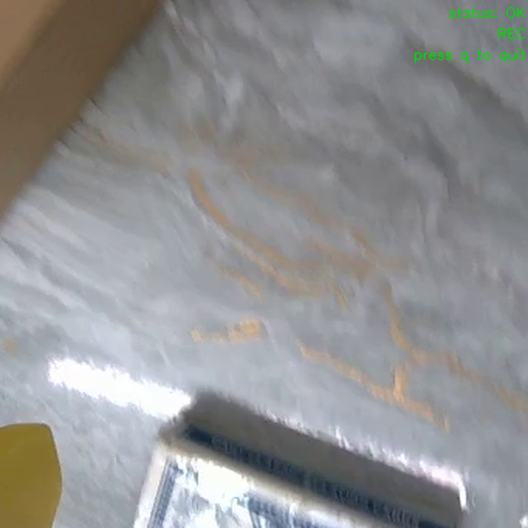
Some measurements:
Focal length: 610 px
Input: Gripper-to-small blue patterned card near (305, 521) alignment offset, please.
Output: Right 0.3 cm; down 7.4 cm
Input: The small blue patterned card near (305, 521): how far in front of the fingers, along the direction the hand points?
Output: 4.5 cm
